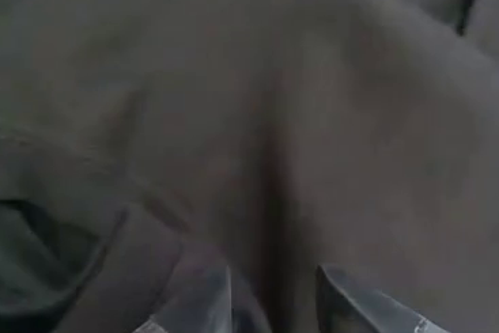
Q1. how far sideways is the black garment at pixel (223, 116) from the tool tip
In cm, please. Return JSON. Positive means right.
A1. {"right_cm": -1.3}

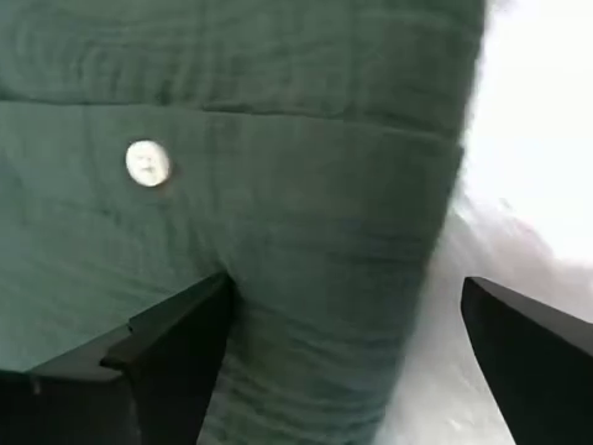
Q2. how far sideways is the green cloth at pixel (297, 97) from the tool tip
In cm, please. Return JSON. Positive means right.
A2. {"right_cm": -1.3}

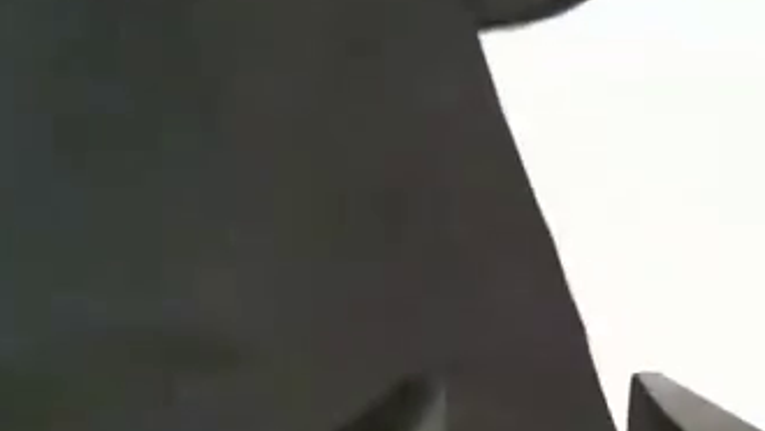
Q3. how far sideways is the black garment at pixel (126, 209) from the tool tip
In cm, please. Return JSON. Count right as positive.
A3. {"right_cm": -7.6}

